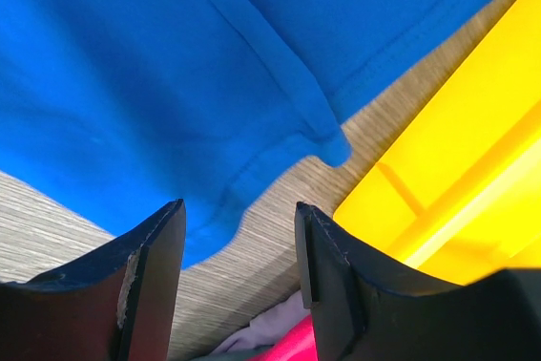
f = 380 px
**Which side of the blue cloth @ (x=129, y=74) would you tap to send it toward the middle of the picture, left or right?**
left

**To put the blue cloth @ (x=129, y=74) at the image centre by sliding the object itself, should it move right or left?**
right

